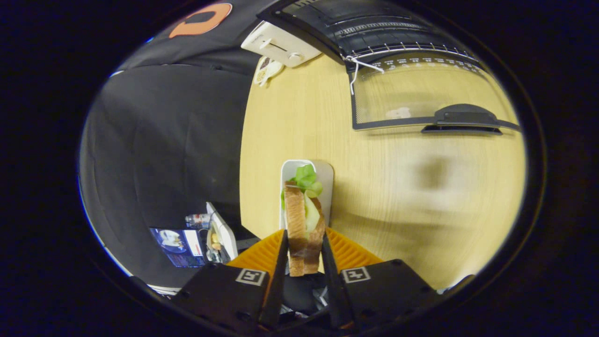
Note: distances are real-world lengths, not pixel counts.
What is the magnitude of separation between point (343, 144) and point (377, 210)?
121 mm

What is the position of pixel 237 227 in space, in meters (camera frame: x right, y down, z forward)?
(-0.517, 0.501, 1.007)

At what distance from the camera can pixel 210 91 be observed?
65.6cm

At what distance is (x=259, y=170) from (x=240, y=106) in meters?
0.732

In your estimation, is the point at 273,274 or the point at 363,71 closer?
the point at 273,274

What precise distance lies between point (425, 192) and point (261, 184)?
0.340m

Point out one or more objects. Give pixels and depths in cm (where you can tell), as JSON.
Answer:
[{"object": "white tray", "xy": [323, 175]}, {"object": "oven", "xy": [374, 28]}, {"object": "sandwich", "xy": [303, 220], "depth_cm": 11.8}, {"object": "desk", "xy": [388, 187], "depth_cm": 17.4}]

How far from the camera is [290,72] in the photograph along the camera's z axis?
309 millimetres

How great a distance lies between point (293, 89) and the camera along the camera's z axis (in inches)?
11.73

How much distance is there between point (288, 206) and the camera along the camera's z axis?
0.124 meters

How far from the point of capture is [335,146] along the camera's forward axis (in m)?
0.229

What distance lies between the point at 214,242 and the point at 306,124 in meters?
0.897

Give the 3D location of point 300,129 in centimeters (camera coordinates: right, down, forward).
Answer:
(-0.6, -9.0, 28.0)

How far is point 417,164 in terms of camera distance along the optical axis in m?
0.148

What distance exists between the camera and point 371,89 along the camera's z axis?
0.179 metres

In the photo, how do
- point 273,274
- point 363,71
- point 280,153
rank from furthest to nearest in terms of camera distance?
point 280,153 > point 363,71 > point 273,274

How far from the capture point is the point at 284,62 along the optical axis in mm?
255

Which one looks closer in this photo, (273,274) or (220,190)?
(273,274)
